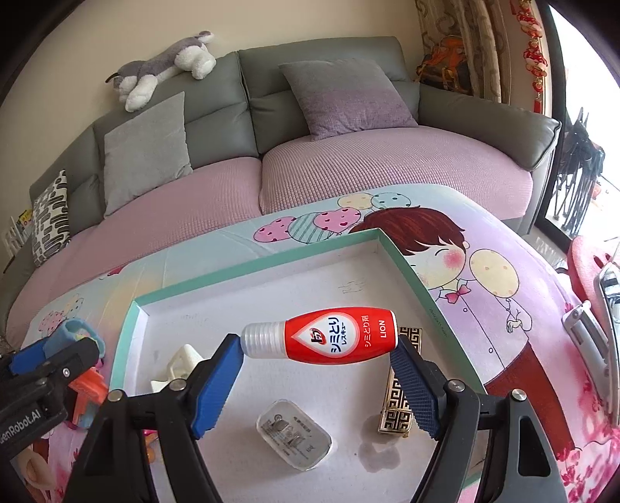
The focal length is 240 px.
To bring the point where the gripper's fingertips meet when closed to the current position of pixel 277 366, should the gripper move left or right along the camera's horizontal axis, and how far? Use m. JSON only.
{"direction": "left", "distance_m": 0.030}

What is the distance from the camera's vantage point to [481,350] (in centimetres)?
14.6

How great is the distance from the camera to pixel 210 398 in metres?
0.074

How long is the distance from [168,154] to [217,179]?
28.2 cm

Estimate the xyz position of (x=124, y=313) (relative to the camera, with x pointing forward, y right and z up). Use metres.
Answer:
(0.248, -0.259, -0.054)

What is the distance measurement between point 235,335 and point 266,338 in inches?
0.62

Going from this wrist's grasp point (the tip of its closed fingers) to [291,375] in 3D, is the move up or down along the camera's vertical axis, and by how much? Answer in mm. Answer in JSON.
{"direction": "down", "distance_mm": 41}

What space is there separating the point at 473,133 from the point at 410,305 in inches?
31.32

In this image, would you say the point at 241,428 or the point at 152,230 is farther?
the point at 152,230

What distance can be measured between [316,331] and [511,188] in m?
0.685

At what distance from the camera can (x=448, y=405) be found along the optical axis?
6.4 cm

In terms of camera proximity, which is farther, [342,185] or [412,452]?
[342,185]

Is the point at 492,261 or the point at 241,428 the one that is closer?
the point at 241,428

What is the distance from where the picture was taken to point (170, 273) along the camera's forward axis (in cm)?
28.8

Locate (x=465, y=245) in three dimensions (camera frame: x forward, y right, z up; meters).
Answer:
(0.225, 0.166, 0.030)

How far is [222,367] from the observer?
88 millimetres

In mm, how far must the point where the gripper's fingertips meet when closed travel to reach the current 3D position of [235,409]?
93

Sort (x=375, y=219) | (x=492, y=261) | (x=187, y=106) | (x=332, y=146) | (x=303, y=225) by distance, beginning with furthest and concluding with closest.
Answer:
(x=187, y=106) > (x=332, y=146) > (x=303, y=225) > (x=375, y=219) > (x=492, y=261)

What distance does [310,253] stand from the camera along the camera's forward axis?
233 millimetres

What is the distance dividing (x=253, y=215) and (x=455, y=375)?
0.412 meters

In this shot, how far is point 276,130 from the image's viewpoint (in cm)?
76.0

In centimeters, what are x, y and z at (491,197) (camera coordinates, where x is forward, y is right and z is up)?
(44.2, 43.2, 18.5)

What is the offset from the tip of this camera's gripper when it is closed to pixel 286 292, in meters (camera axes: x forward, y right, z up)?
(0.100, -0.028, 0.018)

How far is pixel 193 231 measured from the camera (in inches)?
15.68

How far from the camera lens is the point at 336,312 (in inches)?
4.35

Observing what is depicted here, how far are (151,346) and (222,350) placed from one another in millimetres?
177

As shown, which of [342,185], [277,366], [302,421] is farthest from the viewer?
[342,185]
